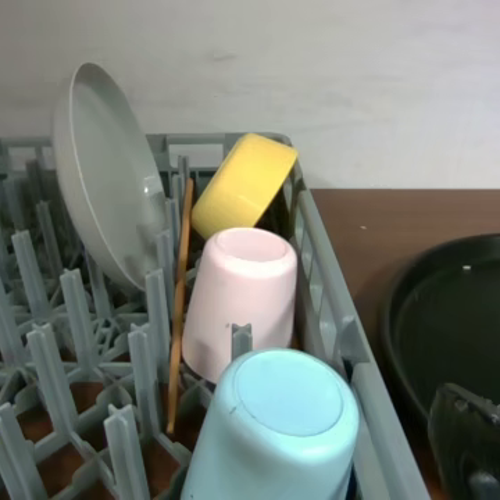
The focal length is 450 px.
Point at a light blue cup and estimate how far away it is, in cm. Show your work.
Location: (279, 428)
Edge pixels: (203, 424), (357, 424)
Size in the image = 357 - 203 = 154 px
Actual size ≈ 6.2 cm
Depth = focal length × actual size / size in the image = 450 × 6.2 / 154 = 18.1 cm
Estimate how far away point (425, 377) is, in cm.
31.7
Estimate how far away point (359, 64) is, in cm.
53.5
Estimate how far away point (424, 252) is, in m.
0.425
